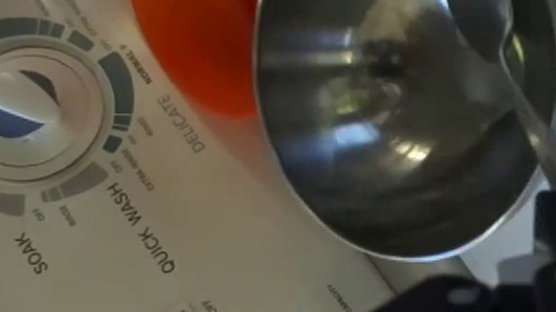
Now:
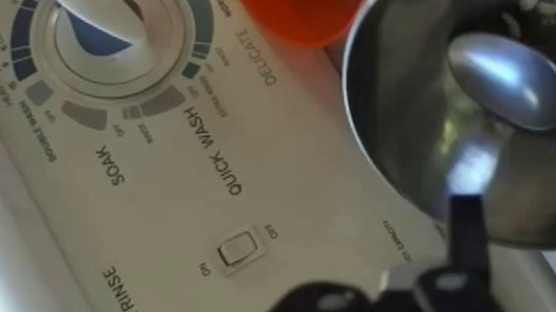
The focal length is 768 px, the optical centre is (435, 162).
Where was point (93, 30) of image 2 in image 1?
[0, 113]
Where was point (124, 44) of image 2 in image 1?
[35, 124]
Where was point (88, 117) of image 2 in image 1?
[4, 203]
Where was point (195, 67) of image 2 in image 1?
[116, 140]
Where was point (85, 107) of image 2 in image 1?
[0, 193]
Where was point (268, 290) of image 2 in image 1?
out of view
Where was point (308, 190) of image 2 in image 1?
[246, 259]
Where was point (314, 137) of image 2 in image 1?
[249, 203]
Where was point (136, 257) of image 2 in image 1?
out of view
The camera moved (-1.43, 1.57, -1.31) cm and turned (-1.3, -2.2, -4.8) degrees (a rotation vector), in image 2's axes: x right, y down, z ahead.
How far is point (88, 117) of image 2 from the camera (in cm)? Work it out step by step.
Same point in image 1: (4, 203)
Lens distortion: small
Corrected for the turn = (4, 203) rotated by (1.3, 2.2, 4.8) degrees = (41, 151)
Disparity in x = 41 − 88 = -47 px
Pixels from centre = 41 − 435 = -394 px
Depth = (focal length × move right − pixels from centre × move ahead) / disparity = (768 × (-1.43) − (-394) × (-1.31)) / (-47) = (-1098.24 − 516.14) / (-47) = -1614.38 / (-47) = 34.3 cm
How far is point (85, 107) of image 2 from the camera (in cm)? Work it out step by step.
Same point in image 1: (0, 193)
Lens distortion: small
Corrected for the turn = (0, 193) rotated by (1.3, 2.2, 4.8) degrees = (38, 141)
Disparity in x = 38 − 85 = -47 px
Pixels from centre = 38 − 435 = -397 px
Depth = (focal length × move right − pixels from centre × move ahead) / disparity = (768 × (-1.43) − (-397) × (-1.31)) / (-47) = (-1098.24 − 520.07) / (-47) = -1618.31 / (-47) = 34.4 cm
